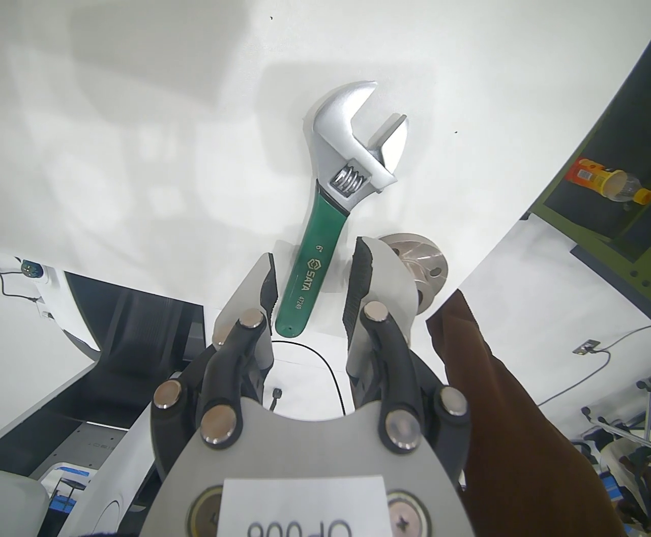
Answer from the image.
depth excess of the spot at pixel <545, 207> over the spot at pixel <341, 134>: 49.0 cm.
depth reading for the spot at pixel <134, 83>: 9.3 cm.
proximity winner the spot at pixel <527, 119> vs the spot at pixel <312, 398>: The spot at pixel <527, 119>.
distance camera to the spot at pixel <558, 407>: 158.9 cm.
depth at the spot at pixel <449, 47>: 8.2 cm.
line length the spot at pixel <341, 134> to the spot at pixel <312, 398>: 159.6 cm.
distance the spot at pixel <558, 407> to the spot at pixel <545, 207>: 198.3 cm.
